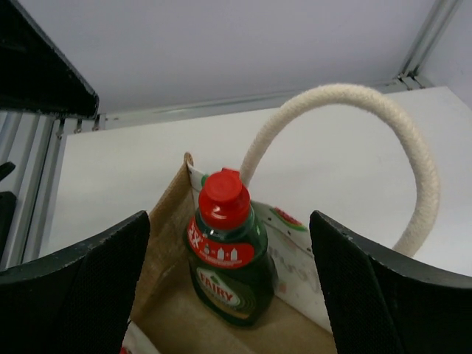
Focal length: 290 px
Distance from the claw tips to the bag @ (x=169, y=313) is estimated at 20.8 centimeters.
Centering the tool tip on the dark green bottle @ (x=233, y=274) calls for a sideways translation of 0.2 centimeters to the right.
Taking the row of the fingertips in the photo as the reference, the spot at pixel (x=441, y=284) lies below it.
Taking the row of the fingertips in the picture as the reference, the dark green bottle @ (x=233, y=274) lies below it.
